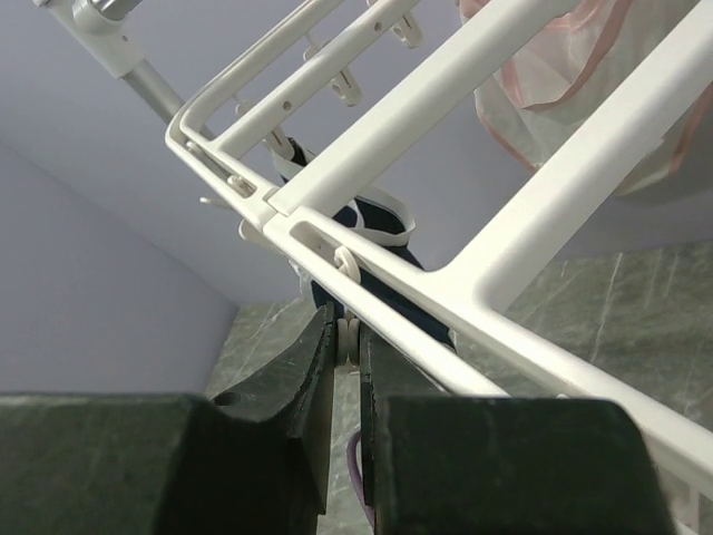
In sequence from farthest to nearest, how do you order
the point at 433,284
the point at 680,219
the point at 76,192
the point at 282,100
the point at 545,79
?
the point at 76,192, the point at 680,219, the point at 545,79, the point at 282,100, the point at 433,284

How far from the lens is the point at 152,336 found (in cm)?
86.2

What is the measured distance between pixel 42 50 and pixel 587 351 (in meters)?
0.775

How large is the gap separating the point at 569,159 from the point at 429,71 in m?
0.080

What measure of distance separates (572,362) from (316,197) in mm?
103

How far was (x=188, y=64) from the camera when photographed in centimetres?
51.5

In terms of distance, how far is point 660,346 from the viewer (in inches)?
19.43

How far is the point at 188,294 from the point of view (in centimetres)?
94.2

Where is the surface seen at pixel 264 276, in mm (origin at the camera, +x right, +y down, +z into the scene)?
(-205, 24, 890)

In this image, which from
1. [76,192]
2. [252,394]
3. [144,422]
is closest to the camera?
[144,422]

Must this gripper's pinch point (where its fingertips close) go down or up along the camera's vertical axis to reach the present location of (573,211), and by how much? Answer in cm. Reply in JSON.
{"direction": "up", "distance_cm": 3.3}

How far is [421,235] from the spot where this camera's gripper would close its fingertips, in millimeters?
547

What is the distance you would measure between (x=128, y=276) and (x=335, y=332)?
848mm

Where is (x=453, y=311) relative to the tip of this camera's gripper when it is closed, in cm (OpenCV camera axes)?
(2.7, -0.7, -4.3)

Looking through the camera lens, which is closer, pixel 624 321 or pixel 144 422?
pixel 144 422

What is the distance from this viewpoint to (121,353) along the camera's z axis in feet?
2.654

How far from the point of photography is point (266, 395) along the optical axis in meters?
0.078

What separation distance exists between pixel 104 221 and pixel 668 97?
90.7 centimetres

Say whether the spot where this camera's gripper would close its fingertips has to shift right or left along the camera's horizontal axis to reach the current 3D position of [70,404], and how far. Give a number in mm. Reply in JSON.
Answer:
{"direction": "left", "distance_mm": 18}

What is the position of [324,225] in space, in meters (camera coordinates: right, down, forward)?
(-0.013, -0.013, 0.143)

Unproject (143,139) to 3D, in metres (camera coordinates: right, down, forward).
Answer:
(-0.327, -0.184, 0.638)

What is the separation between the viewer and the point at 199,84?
53.2 centimetres

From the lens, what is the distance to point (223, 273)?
92.4cm

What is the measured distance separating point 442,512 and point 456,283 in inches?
3.32

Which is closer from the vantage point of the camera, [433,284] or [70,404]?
[70,404]

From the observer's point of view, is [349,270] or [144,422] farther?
[349,270]

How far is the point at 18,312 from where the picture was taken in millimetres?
691
